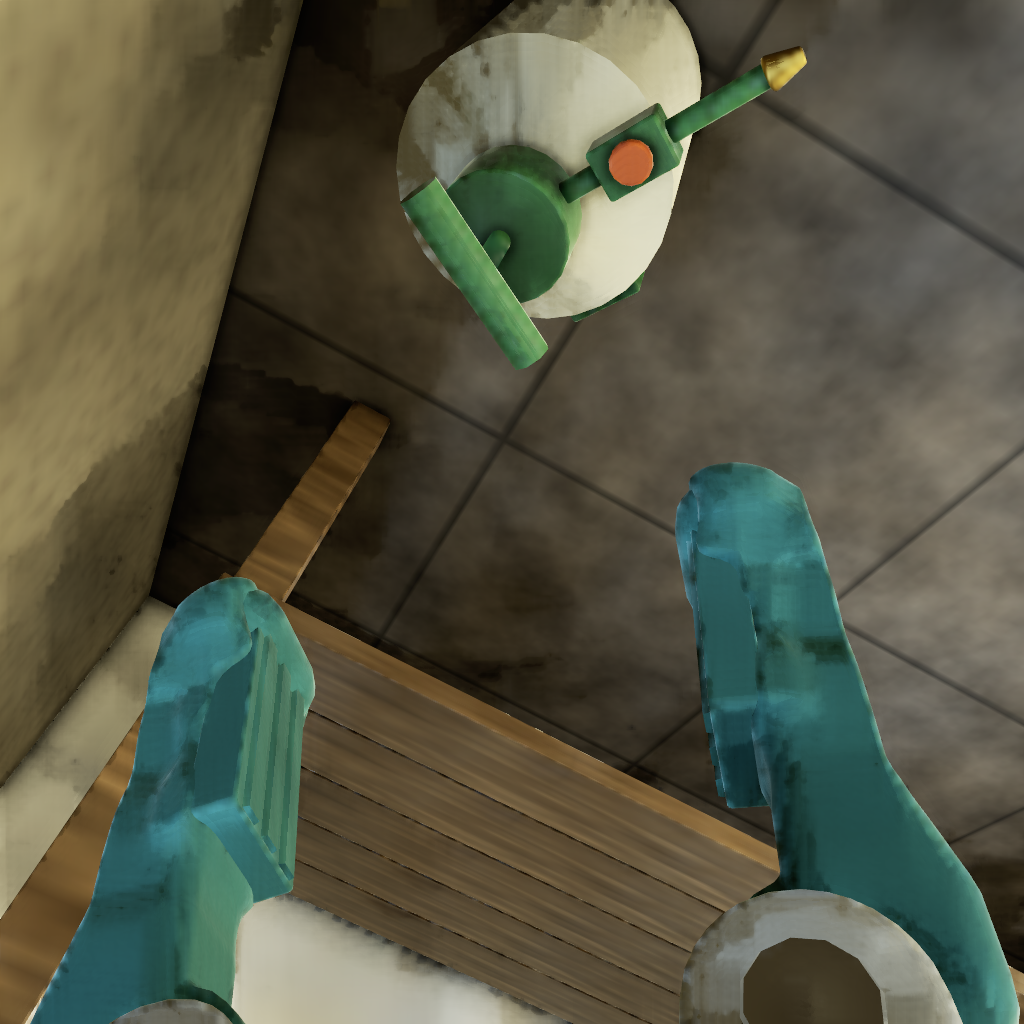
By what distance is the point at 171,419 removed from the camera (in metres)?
0.913

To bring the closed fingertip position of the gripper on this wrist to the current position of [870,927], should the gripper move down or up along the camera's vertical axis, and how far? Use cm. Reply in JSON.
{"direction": "down", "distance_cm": 1.8}

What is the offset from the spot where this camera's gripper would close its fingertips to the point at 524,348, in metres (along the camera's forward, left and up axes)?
(0.321, -0.010, 0.094)

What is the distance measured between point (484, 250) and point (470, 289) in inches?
0.85

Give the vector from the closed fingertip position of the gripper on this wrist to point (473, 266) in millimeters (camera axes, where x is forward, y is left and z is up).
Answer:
(299, 15, 130)

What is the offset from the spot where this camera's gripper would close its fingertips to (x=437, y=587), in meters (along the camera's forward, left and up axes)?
(0.963, 0.089, -0.083)

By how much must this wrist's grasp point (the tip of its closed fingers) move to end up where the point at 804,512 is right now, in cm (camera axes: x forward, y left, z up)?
(-1.8, -3.9, 1.1)

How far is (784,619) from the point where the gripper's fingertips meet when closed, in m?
0.044

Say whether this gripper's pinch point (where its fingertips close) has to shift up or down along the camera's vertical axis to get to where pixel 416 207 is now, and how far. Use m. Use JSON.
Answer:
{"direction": "up", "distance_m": 0.153}

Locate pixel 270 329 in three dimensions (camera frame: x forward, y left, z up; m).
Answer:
(0.891, 0.248, 0.187)

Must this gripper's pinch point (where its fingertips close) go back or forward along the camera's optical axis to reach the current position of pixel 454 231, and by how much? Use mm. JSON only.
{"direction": "forward", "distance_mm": 290}

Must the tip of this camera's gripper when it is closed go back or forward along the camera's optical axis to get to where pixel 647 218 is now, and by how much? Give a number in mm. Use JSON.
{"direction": "forward", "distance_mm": 385}

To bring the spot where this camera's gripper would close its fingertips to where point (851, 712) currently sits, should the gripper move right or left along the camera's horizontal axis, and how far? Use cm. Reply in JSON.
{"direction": "right", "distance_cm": 3.5}

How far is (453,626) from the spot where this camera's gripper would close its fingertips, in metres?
1.016

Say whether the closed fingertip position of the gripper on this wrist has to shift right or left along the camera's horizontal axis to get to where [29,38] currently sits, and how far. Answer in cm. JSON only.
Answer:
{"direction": "left", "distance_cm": 21.8}

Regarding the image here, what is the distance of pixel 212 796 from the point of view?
90 mm

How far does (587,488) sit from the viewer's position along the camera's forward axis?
92.5cm

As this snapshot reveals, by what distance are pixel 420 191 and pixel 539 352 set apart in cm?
9.8

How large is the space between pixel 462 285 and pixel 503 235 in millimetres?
51

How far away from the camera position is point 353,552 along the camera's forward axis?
3.546 feet
